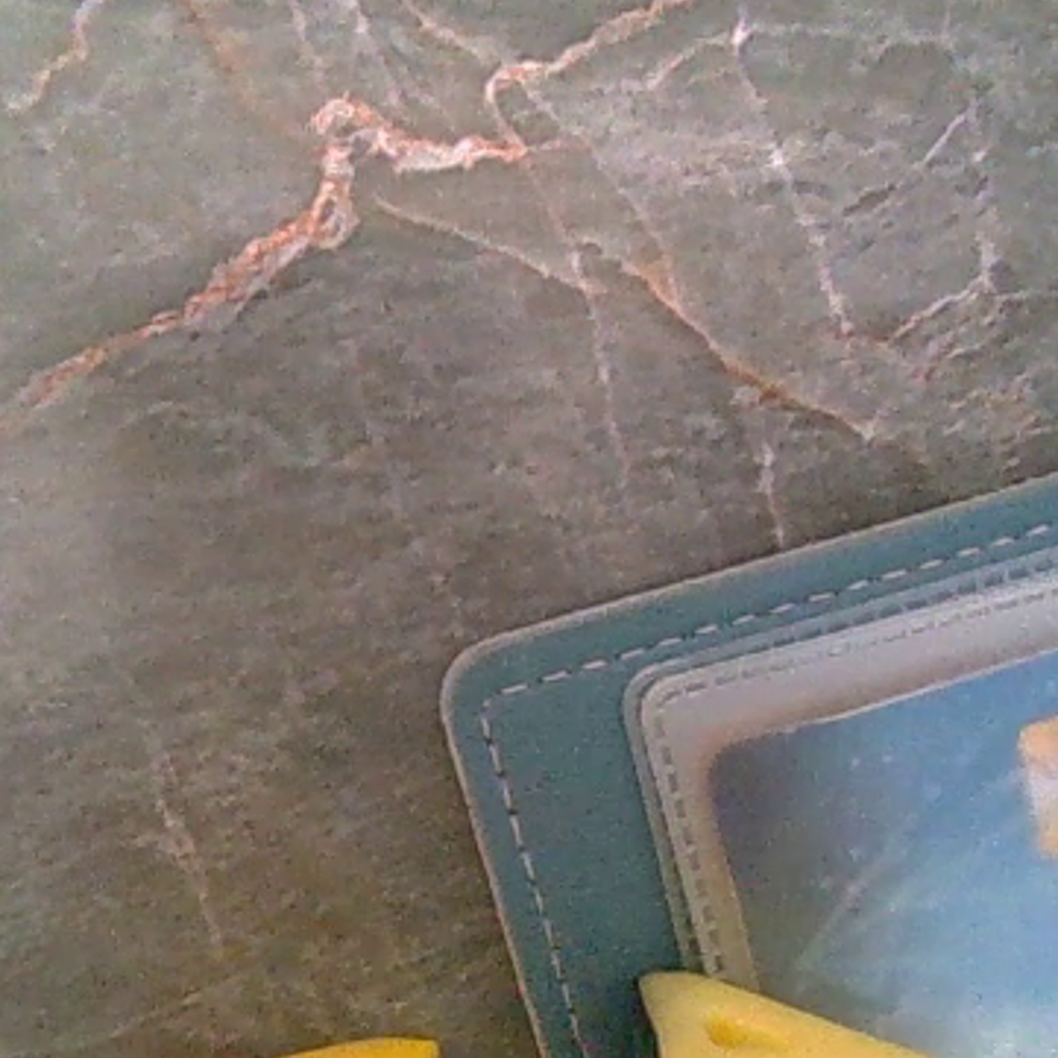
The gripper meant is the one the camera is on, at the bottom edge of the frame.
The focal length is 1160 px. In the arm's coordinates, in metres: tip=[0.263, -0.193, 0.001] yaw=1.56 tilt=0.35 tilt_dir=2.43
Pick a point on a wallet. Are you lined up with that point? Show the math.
Wallet: pixel (1056, 781)
Spot straight below the gripper: (525, 1036)
Gap right in the image: about 0.045 m
Gap up in the image: about 0.019 m
Image right, in the arm's axes = (cos(yaw), sin(yaw)) = (cos(1.56), sin(1.56)) = (0.011, 1.000)
Image up, in the arm's axes = (-sin(yaw), cos(yaw)) = (-1.000, 0.011)
Move = gap right * image right + gap up * image up = 0.045 * (0.011, 1.000) + 0.019 * (-1.000, 0.011) = (-0.019, 0.045) m
Target = tip + move = (0.263, -0.193) + (-0.019, 0.045) = (0.244, -0.148) m
Length of the move = sqrt((-0.019)^2 + 0.045^2) = 0.049 m
Lined up (within 0.02 m)? 0.049 >= 0.02, so no
